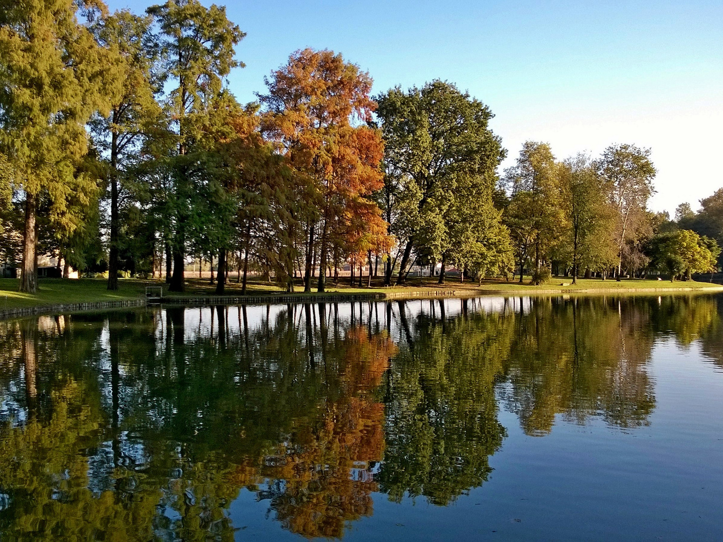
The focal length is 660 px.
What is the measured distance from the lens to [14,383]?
13939 millimetres

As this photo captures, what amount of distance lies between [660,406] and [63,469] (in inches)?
420

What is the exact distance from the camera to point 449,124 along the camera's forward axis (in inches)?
2327

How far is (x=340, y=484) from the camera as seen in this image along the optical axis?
8.16 meters

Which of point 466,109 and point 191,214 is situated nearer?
point 191,214

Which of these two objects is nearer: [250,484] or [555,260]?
[250,484]

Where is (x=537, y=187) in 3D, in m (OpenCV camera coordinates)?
(18.47, -8.74, 69.82)

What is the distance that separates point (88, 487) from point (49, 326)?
1965 cm

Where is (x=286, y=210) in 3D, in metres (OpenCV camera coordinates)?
(-4.76, -3.87, 41.51)

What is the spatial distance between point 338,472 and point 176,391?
6.01 m

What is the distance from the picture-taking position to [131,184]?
126 ft

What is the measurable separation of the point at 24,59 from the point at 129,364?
2226cm

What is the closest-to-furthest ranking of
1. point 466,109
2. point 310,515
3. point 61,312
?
1. point 310,515
2. point 61,312
3. point 466,109

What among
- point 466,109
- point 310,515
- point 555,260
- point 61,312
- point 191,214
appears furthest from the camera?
point 555,260

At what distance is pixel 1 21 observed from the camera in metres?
33.8

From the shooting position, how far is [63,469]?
27.4ft

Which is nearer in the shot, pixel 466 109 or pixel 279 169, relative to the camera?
pixel 279 169

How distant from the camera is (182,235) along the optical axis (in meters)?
39.7

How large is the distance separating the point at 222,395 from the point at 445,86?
49.9m

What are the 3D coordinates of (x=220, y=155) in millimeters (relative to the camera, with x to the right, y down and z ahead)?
(-8881, -7264, 41148)

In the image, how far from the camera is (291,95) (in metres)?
44.5

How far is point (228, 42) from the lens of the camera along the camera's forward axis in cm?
4343

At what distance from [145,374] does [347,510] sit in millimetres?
9384
